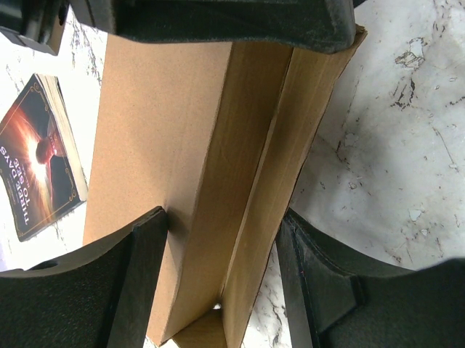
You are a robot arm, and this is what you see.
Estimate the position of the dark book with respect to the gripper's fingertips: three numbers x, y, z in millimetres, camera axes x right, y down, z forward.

(-222, -28, 184)

